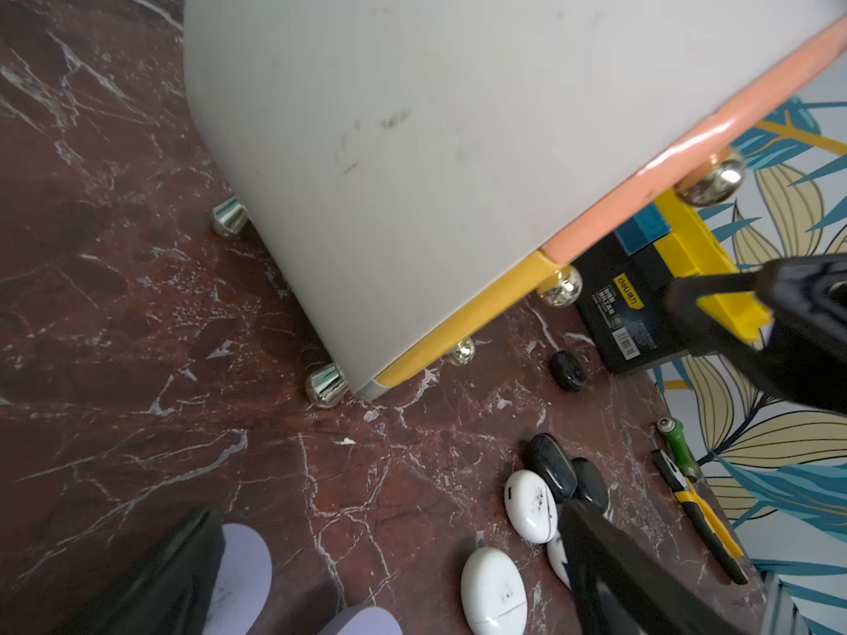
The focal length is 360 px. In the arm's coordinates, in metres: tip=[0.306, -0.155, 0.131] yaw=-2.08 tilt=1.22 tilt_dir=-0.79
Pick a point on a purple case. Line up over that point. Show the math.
Purple case: at (245, 571)
Going straight down, the gripper lands at: (263, 552)
Gap right in the image ~ -0.006 m
Gap up in the image ~ -0.007 m
Image right, in the arm's axes = (cos(yaw), sin(yaw)) = (cos(-2.08), sin(-2.08)) = (-0.487, -0.873)
Image up, in the arm's axes = (-sin(yaw), cos(yaw)) = (0.873, -0.487)
Move = gap right * image right + gap up * image up = -0.006 * (-0.487, -0.873) + (-0.007) * (0.873, -0.487) = (-0.003, 0.009) m
Target = tip + move = (0.306, -0.155) + (-0.003, 0.009) = (0.303, -0.146) m
Length of the move = sqrt((-0.003)**2 + 0.009**2) = 0.009 m
Lined up already (within 0.02 m)? 0.009 < 0.02, so yes
